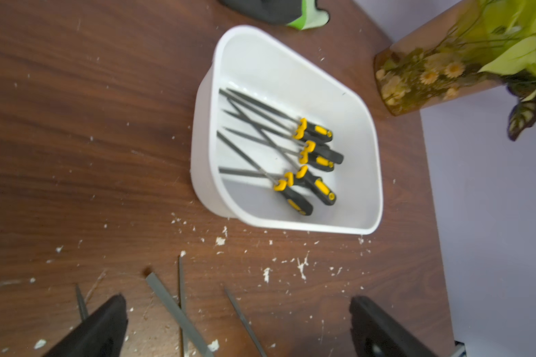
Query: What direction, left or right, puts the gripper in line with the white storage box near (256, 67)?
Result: Pretty sure it's right.
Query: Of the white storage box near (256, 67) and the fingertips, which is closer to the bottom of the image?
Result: The fingertips are nearer the bottom of the image than the white storage box near (256, 67).
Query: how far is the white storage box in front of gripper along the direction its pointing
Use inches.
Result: I'd say 7.8 in.
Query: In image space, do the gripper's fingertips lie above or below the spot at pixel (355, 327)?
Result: The gripper's fingertips appear above the spot at pixel (355, 327) in the shot.
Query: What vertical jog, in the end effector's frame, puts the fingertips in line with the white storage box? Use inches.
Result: 2.8 in up relative to the gripper axis.
